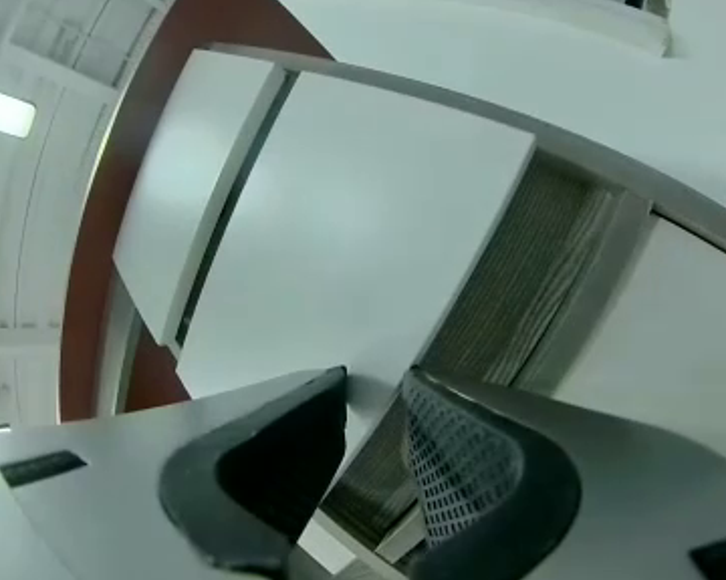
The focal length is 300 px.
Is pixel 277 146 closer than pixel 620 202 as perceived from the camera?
No

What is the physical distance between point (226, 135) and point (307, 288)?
0.340ft

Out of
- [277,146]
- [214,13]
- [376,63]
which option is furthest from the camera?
[376,63]

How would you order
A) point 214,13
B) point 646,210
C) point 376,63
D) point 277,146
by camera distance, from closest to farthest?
point 646,210 → point 277,146 → point 214,13 → point 376,63

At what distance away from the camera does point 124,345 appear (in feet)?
0.838

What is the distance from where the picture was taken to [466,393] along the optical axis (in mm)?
89

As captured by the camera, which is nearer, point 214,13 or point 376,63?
point 214,13

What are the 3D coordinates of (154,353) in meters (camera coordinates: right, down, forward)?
(-0.226, 0.076, 0.301)

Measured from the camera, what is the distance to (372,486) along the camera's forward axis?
0.487ft

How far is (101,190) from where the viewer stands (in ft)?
0.722

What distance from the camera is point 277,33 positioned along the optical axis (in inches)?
9.63

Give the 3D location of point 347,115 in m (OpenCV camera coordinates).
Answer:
(-0.007, -0.077, 0.120)

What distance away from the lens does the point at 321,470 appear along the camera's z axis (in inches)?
4.02

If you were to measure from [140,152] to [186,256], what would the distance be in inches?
6.08

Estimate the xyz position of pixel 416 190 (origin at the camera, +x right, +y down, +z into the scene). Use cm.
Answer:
(2.1, -3.9, 11.2)

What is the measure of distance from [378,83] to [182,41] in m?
0.216

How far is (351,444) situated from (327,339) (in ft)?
0.156

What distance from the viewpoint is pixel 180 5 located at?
165mm

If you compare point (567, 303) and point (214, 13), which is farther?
point (214, 13)

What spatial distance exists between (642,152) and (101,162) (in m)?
0.718

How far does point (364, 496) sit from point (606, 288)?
0.494 ft

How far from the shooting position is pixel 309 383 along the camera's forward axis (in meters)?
0.101

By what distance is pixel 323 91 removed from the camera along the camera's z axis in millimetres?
124
